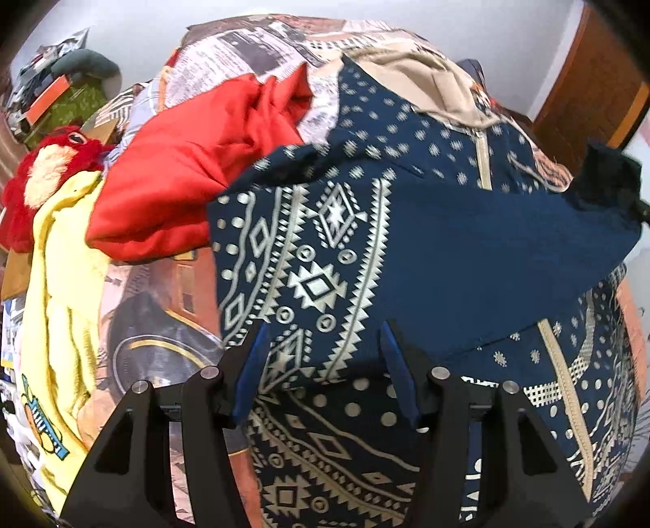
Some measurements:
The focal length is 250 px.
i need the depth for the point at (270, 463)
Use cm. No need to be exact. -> 12
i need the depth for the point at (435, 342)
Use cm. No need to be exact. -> 12
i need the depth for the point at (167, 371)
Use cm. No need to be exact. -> 15
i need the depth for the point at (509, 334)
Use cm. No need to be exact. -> 12
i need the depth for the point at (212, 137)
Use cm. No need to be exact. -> 19
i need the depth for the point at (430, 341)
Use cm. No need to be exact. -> 13
